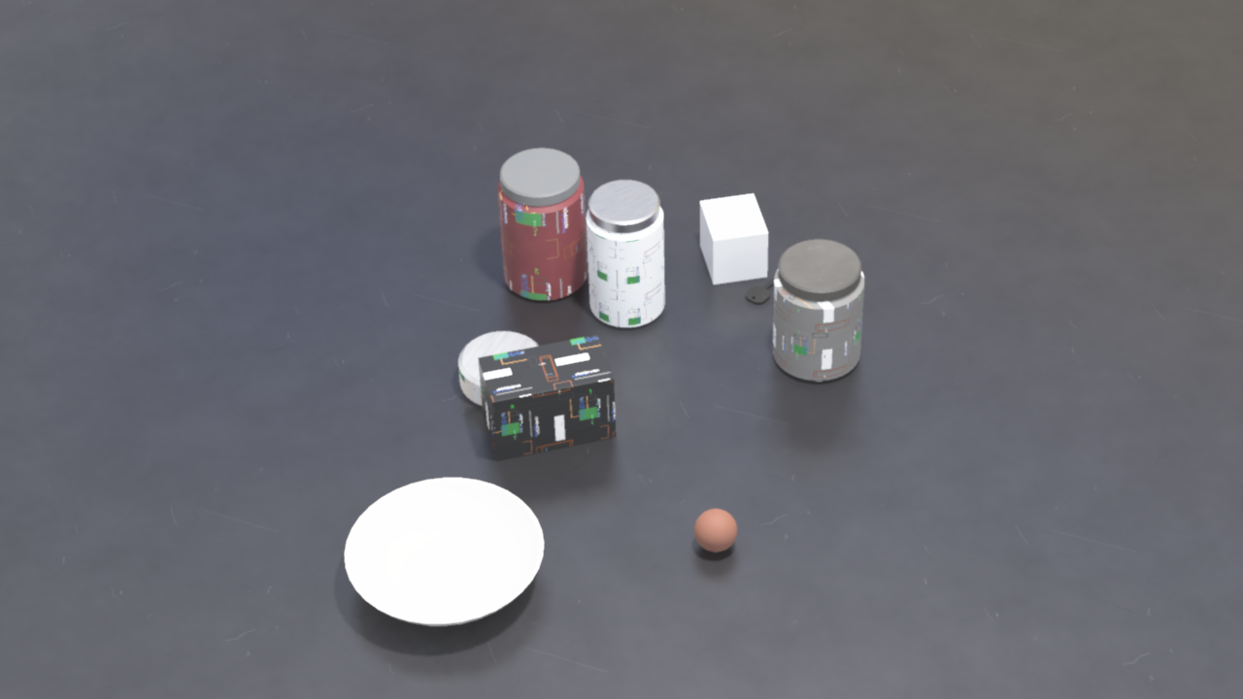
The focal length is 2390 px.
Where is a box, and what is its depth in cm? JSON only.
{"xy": [547, 397], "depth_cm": 227.8}
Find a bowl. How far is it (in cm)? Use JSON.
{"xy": [444, 551], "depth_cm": 222.3}
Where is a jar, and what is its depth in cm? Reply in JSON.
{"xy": [818, 310], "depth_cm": 231.9}
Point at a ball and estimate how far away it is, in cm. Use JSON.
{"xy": [716, 530], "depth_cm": 219.3}
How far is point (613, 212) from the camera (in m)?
2.373
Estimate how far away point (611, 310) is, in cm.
243.7
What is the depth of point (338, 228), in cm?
258.9
